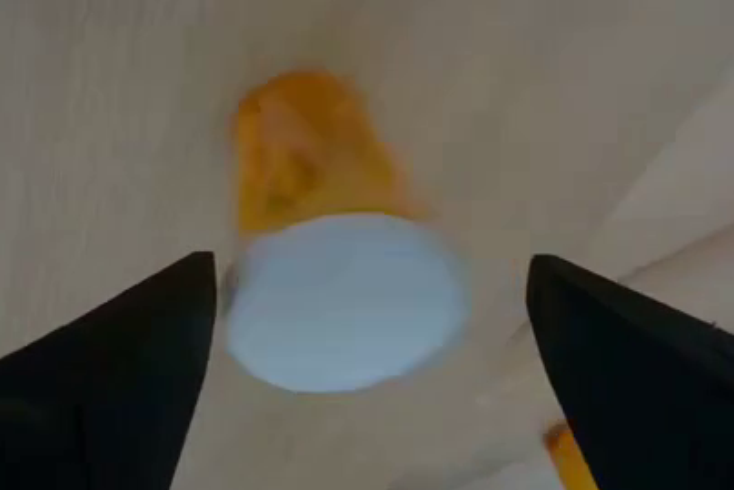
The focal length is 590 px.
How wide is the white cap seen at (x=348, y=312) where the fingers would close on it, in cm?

Approx. 4.2 cm.

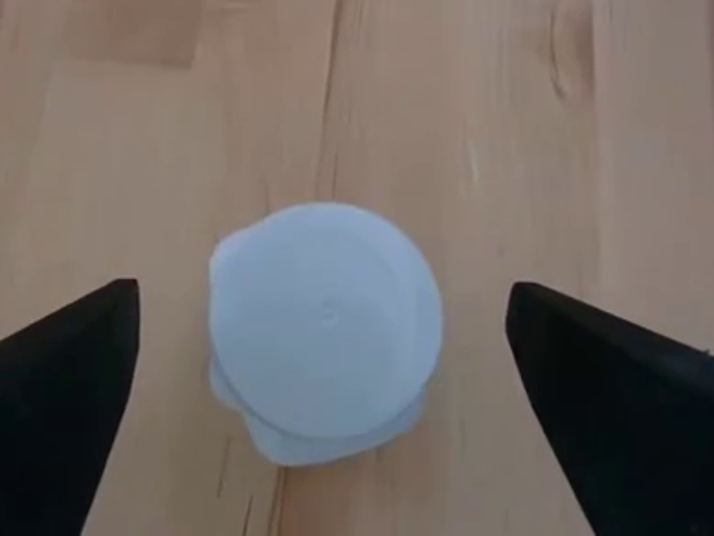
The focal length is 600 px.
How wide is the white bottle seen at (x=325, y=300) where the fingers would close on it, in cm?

Approx. 3.7 cm.

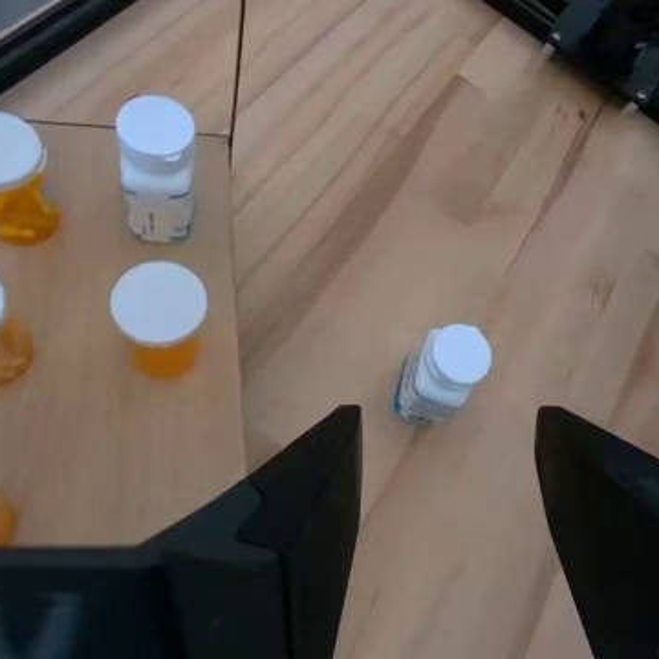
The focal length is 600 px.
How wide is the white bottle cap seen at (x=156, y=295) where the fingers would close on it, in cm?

Approx. 4.4 cm.

